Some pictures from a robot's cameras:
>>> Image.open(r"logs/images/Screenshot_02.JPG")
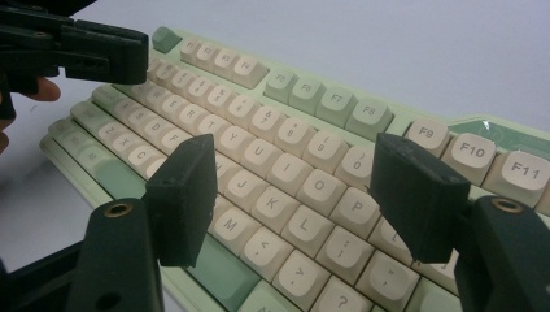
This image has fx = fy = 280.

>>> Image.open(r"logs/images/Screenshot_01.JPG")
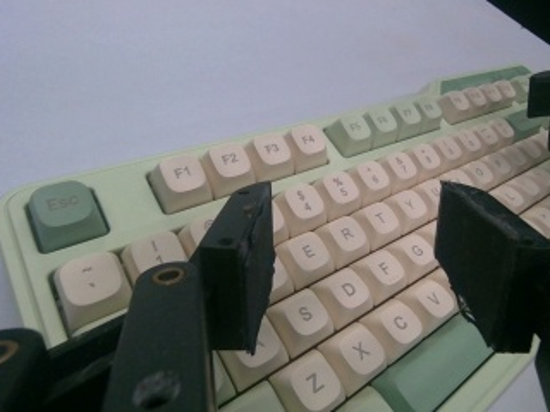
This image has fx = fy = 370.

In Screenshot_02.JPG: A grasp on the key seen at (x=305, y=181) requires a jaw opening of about 17 mm.
